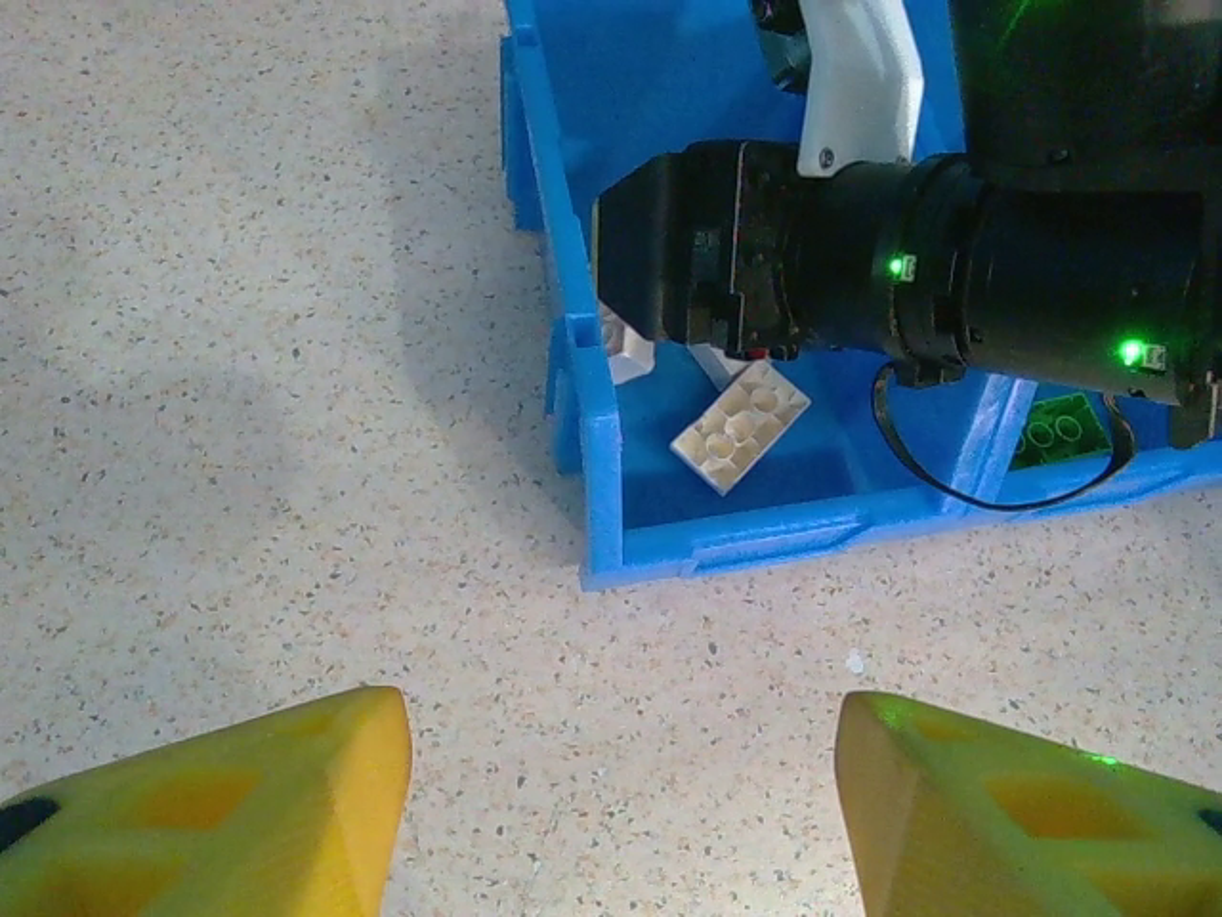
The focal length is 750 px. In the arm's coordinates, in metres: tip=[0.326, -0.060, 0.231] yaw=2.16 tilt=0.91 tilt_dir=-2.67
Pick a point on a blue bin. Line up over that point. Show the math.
Blue bin: pixel (613, 85)
Spot straight below the gripper: (541, 773)
Error right in the picture ≈ 0.016 m
Error up in the picture ≈ 0.299 m
Picture right, in the arm's axes = (cos(yaw), sin(yaw)) = (cos(2.16), sin(2.16)) = (-0.556, 0.831)
Picture up, in the arm's axes = (-sin(yaw), cos(yaw)) = (-0.831, -0.556)
Move = error right × picture right + error up × picture up = 0.016 × (-0.556, 0.831) + 0.299 × (-0.831, -0.556) = (-0.257, -0.153) m
Goal = tip + move = (0.326, -0.060) + (-0.257, -0.153) = (0.069, -0.213) m
Distance to move = √((-0.257)² + (-0.153)²) = 0.299 m
Lined up already (within 0.02 m)? 0.299 ≥ 0.02, so no
